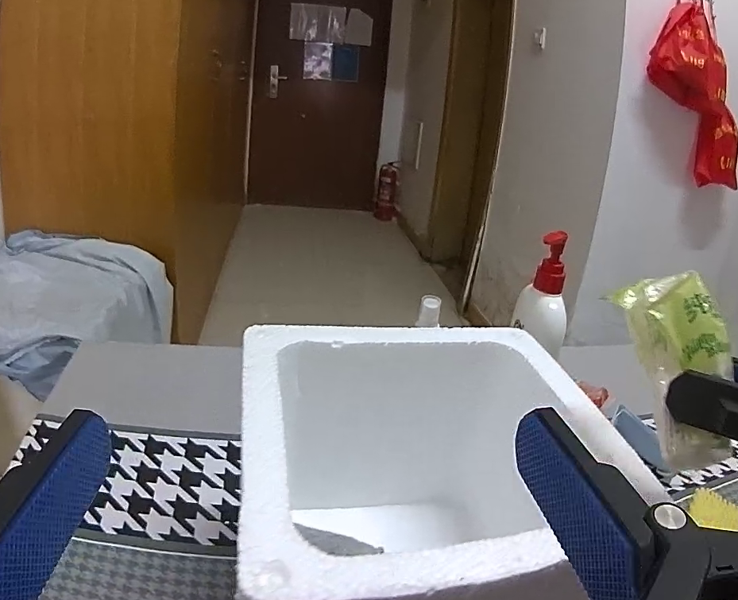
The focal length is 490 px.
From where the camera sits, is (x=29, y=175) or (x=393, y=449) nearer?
(x=393, y=449)

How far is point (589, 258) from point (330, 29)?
289.0cm

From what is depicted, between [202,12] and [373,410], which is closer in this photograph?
[373,410]

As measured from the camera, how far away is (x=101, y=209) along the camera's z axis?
4.149ft

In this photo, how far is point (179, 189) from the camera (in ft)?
4.406

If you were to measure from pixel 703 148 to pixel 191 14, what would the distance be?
170.1cm

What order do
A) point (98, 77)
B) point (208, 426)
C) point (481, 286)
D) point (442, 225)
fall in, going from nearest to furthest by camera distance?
point (208, 426) < point (98, 77) < point (481, 286) < point (442, 225)

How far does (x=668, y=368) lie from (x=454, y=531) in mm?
217

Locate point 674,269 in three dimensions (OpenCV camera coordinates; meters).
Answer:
(1.130, -0.090, 1.543)

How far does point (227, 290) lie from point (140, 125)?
1.287m

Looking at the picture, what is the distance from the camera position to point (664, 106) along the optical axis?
1.276 metres

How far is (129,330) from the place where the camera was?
1134 millimetres

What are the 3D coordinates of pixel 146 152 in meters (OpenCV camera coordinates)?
(-0.615, -0.410, 1.219)

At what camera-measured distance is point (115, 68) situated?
109.8cm

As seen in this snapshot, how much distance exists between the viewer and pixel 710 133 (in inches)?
50.08

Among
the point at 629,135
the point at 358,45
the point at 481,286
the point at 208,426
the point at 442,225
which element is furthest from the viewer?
the point at 358,45

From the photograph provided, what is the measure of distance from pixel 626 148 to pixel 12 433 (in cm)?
190.9

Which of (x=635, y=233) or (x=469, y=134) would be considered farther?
(x=469, y=134)

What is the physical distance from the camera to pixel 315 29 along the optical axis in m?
3.337

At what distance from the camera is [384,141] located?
150.04 inches

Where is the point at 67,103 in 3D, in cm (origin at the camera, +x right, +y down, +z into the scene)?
(-84.1, -55.1, 110.9)

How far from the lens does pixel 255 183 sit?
3785 millimetres

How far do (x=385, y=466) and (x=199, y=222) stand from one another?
1.627 meters
